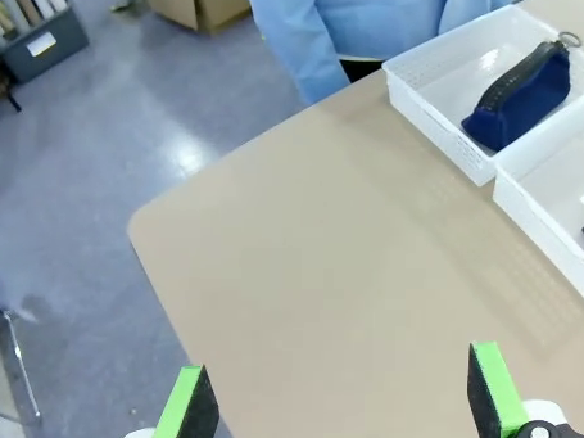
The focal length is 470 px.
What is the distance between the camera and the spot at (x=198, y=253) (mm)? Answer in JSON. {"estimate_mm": 594}
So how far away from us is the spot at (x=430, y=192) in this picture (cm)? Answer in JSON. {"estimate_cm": 58.9}
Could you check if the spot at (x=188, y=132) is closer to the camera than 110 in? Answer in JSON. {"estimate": true}
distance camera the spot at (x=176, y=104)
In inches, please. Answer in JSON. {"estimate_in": 82.7}
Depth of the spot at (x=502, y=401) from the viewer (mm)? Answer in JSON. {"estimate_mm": 103}
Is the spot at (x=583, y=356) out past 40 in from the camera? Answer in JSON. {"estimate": false}
